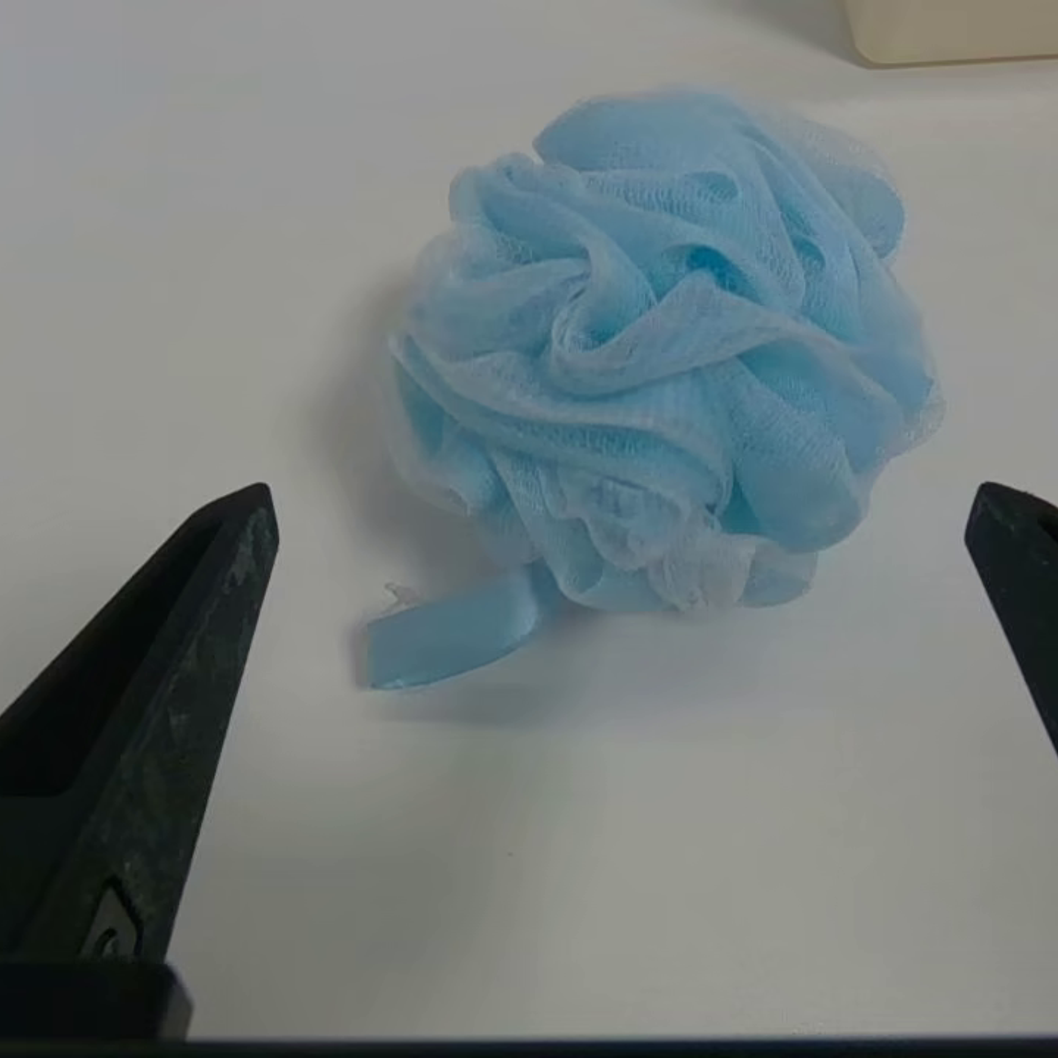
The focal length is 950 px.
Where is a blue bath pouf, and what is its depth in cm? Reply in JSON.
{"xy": [657, 353], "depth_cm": 18.3}
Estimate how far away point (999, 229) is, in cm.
32.3
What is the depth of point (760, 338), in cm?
18.4
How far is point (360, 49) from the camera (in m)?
0.378
